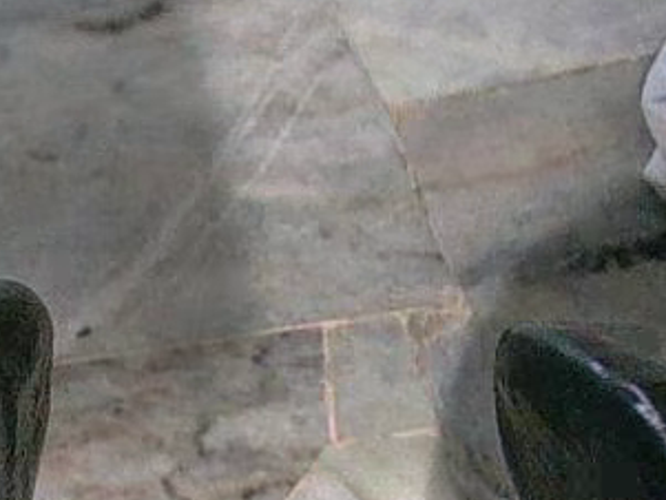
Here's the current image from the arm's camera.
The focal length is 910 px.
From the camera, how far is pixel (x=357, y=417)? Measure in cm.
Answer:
Pixel (x=357, y=417) is at a depth of 66.6 cm.
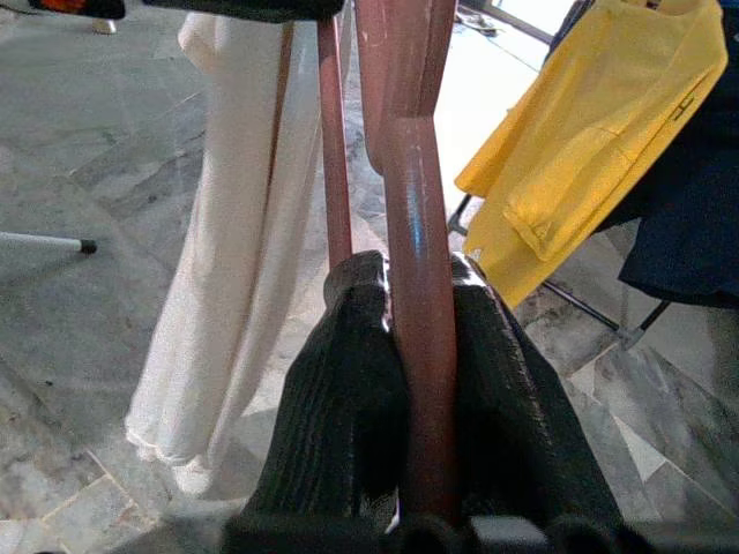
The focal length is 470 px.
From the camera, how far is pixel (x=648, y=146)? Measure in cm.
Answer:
Pixel (x=648, y=146) is at a depth of 50.8 cm.
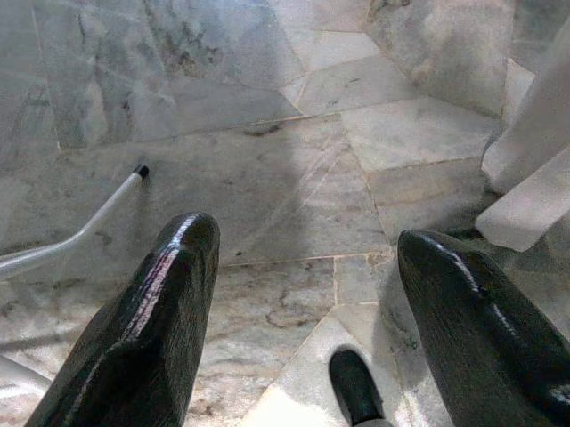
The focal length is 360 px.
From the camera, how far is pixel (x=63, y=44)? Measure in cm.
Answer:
Pixel (x=63, y=44) is at a depth of 95.2 cm.
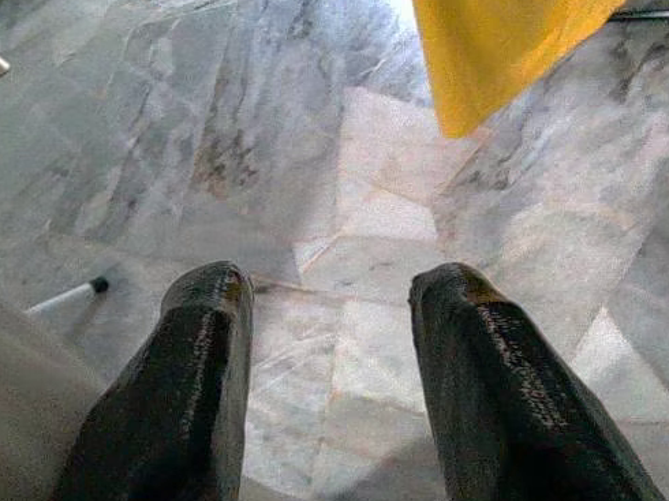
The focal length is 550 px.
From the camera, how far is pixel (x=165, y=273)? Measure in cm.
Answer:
Pixel (x=165, y=273) is at a depth of 95.0 cm.
